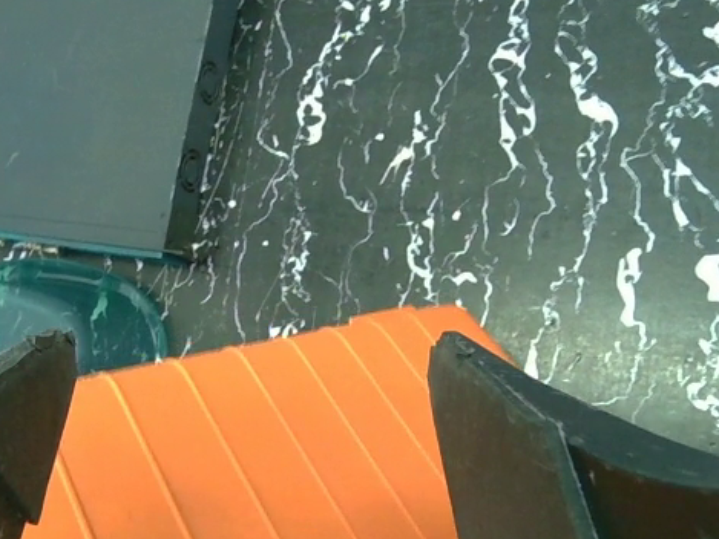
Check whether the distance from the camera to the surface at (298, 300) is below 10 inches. Nope.
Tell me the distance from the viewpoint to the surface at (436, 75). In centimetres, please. It's 53.4 centimetres away.
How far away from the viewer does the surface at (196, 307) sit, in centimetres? Depth: 55.5 centimetres.
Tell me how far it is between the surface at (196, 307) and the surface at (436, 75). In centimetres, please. It's about 27.2 centimetres.
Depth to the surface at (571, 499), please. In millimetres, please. Its depth is about 82 millimetres.
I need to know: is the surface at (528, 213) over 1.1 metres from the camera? Nope.
